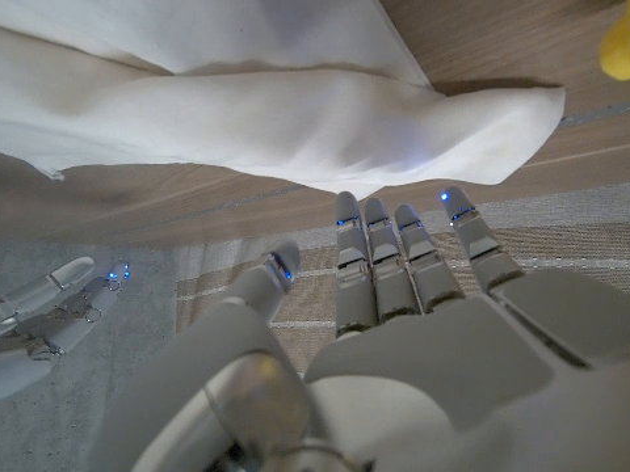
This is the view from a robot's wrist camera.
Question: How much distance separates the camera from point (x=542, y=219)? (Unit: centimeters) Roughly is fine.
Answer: 43 centimeters

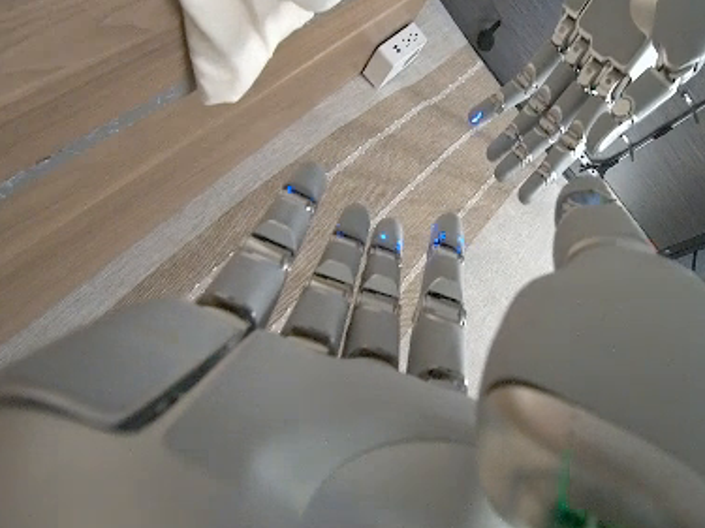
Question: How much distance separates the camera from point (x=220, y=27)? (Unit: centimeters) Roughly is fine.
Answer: 32 centimeters

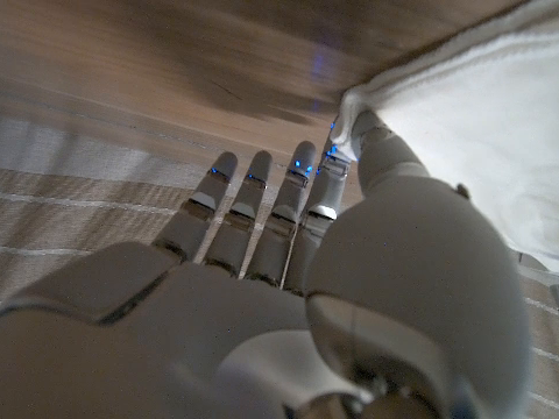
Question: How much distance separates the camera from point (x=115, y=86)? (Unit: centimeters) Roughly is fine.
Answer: 20 centimeters

